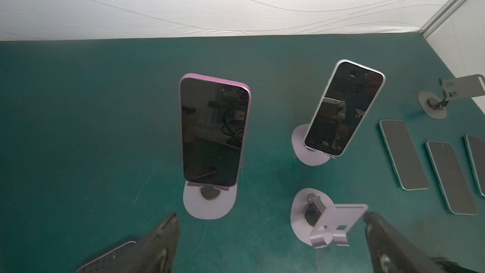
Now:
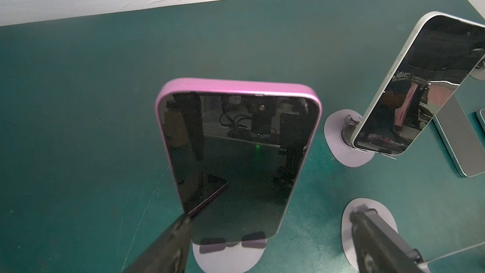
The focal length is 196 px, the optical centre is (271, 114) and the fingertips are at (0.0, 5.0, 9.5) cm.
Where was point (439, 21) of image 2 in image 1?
[346, 65]
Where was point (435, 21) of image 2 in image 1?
[344, 65]
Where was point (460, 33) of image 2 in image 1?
[360, 74]
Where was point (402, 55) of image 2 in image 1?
[328, 83]
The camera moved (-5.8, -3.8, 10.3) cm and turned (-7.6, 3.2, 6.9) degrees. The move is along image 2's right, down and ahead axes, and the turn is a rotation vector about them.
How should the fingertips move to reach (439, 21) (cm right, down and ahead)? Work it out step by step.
Same point in image 1: (346, 65)
Lens distortion: small
With the camera's turn undone = (346, 65) rotated by (7.6, -3.2, -6.9) degrees = (329, 29)
Parallax in x = 329 - 439 = -110 px
Pixels from centre = 329 - 271 = 58 px
Depth = (focal length * move right - pixels from centre * move ahead) / parallax = (196 * (-5.8) - 58 * 10.3) / (-110) = (-1136.8 - 597.4) / (-110) = -1734.2 / (-110) = 15.8 cm
Right of the camera: about 13.5 cm
Down from the camera: about -7.0 cm
Offset = (right, down, depth) - fingertips = (13.5, -7.0, 15.8) - (0.0, 5.0, 9.5) = (13.5, -12.0, 6.3) cm
Would the fingertips close on that exact spot? no
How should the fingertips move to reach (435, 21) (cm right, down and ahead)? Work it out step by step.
Same point in image 1: (344, 65)
Lens distortion: small
With the camera's turn undone = (344, 65) rotated by (7.6, -3.2, -6.9) degrees = (327, 29)
Parallax in x = 327 - 435 = -108 px
Pixels from centre = 327 - 271 = 56 px
Depth = (focal length * move right - pixels from centre * move ahead) / parallax = (196 * (-5.8) - 56 * 10.3) / (-108) = (-1136.8 - 576.8) / (-108) = -1713.6 / (-108) = 15.9 cm
Right of the camera: about 13.3 cm
Down from the camera: about -7.0 cm
Offset = (right, down, depth) - fingertips = (13.3, -7.0, 15.9) - (0.0, 5.0, 9.5) = (13.3, -12.0, 6.4) cm
Would the fingertips close on that exact spot? no
